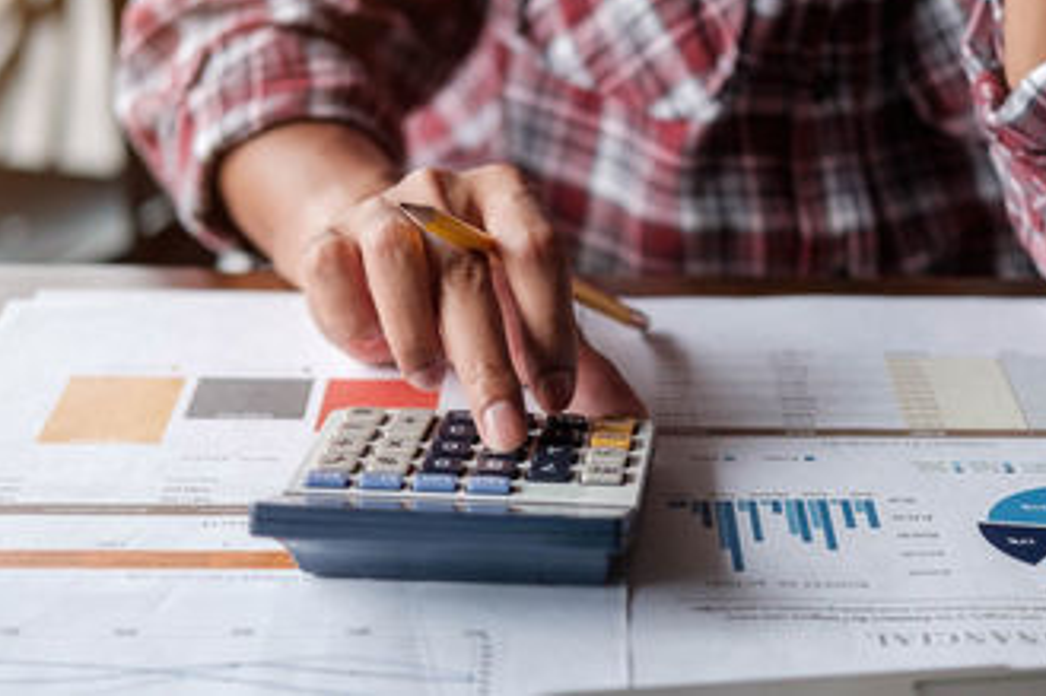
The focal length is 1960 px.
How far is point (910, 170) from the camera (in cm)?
117.4
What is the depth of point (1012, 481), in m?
0.80
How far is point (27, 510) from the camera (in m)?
0.77
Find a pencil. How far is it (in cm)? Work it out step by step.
Location: (491, 243)
Edge pixels: (402, 204), (646, 325)
Apparent size = √((646 - 402)² + (325 - 204)²) = 272 px
Physical size ≈ 11.2 cm
Depth = focal length · physical size / apparent size = 1960 · 11.2 / 272 = 80.7 cm
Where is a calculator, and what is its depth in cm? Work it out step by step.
Location: (462, 497)
Edge pixels: (252, 506), (643, 491)
Apparent size = √((643 - 252)² + (506 - 491)²) = 391 px
Physical size ≈ 14.4 cm
Depth = focal length · physical size / apparent size = 1960 · 14.4 / 391 = 72.2 cm
